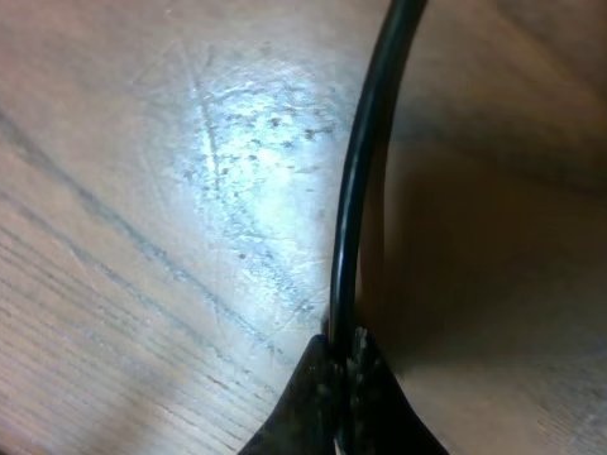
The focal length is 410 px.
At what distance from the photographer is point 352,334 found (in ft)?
0.297

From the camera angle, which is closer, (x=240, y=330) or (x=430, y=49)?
(x=430, y=49)

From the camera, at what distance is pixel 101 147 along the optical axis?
0.300ft

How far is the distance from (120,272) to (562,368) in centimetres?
10.5

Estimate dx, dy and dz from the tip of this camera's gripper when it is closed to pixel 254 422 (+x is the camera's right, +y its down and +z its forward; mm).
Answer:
(-20, 20, 22)

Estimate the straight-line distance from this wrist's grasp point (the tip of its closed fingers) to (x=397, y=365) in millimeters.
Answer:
16

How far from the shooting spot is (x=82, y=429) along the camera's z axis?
14.0cm

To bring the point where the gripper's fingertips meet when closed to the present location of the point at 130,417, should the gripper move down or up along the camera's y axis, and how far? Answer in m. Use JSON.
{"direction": "down", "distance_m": 0.024}

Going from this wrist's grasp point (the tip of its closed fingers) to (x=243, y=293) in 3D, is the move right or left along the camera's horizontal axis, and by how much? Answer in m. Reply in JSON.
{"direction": "left", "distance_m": 0.020}

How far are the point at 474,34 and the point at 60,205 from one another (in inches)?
3.81

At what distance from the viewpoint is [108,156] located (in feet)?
0.302

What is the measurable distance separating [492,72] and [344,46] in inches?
0.99

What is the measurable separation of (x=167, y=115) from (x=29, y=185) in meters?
0.043

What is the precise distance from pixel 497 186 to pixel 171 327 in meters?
0.086

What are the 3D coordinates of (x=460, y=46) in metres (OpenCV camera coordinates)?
(0.026, -0.030, 0.065)

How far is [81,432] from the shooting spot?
0.141m

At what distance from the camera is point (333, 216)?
0.274 ft

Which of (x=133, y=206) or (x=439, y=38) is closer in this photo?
(x=439, y=38)

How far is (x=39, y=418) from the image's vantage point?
14.4cm

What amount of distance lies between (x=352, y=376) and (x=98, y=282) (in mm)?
71

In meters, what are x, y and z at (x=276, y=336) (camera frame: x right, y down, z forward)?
(-0.006, 0.027, 0.101)

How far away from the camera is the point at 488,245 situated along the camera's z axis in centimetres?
7.7

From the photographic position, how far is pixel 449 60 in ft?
0.217

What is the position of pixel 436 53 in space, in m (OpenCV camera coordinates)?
(0.022, -0.029, 0.066)
